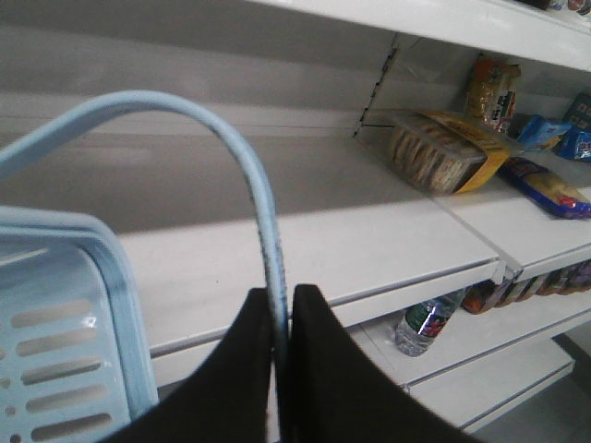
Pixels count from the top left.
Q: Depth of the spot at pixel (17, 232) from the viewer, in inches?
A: Maybe 8.0 inches.
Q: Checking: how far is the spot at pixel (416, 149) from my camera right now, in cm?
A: The depth is 72.2 centimeters.
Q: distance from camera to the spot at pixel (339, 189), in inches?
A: It's roughly 25.8 inches from the lens.
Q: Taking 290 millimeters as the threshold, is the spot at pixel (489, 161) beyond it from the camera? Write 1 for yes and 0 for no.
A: 1
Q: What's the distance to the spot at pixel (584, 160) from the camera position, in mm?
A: Around 1179 millimeters.
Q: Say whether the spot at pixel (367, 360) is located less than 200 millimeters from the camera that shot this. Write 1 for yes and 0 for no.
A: 1
